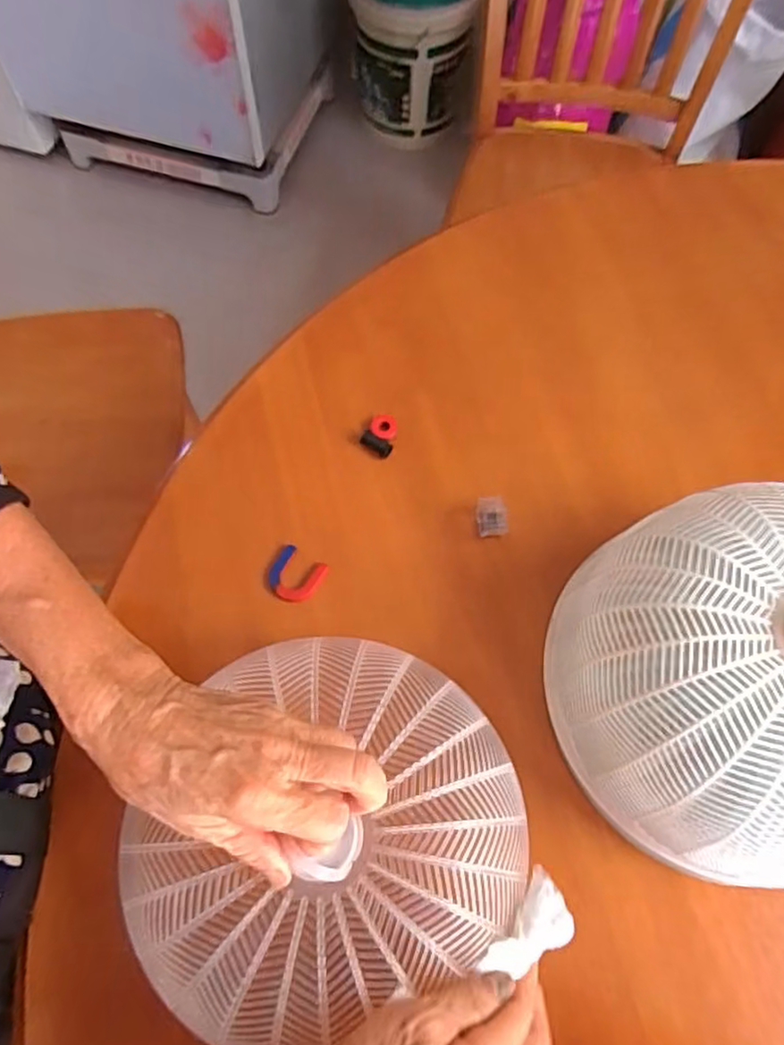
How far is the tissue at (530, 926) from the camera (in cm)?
34.5
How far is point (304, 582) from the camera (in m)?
0.494
